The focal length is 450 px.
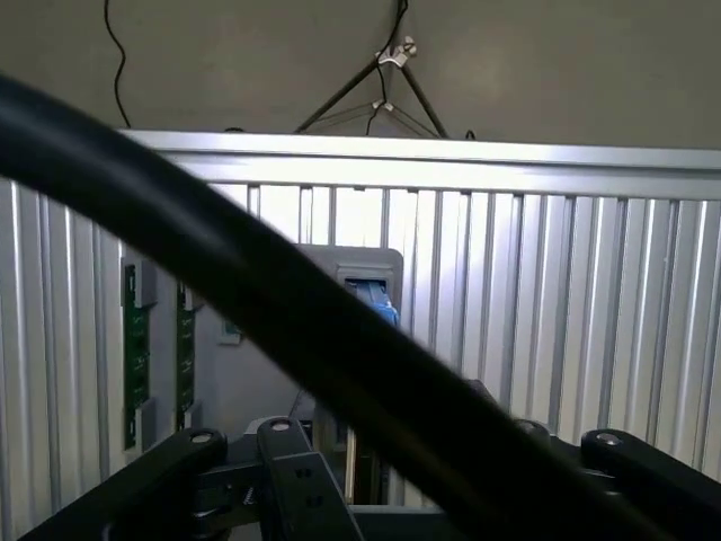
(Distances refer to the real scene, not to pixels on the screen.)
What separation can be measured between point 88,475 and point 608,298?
43.7cm

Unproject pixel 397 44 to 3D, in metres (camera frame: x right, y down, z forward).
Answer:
(0.065, -0.405, 0.773)

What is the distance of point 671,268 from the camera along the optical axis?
13.50 inches

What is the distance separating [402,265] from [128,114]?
1.10 metres

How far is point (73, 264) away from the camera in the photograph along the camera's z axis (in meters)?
0.34

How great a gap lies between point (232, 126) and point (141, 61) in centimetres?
29.0

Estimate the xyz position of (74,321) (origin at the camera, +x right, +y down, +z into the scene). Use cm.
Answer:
(-22.2, 3.6, 34.2)

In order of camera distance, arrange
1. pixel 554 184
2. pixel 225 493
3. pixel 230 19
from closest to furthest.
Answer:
pixel 225 493, pixel 554 184, pixel 230 19

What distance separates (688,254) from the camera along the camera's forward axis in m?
0.34

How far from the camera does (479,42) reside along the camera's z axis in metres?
1.14

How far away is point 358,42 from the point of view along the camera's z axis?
1131mm

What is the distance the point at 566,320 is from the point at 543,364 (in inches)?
1.52

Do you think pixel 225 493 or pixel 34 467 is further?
pixel 34 467

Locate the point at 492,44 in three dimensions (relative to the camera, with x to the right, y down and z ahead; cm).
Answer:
(34.4, -59.9, 114.1)

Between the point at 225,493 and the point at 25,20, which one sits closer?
the point at 225,493

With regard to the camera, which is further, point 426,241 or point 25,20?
point 25,20

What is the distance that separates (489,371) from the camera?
34.8 centimetres

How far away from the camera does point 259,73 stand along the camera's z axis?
1.13 m

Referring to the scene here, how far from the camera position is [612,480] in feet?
0.31

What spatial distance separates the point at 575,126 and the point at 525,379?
102.7cm

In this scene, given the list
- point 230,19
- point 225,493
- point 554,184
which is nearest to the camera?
point 225,493

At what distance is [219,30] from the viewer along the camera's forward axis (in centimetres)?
112.7

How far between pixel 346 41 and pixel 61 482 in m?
1.11
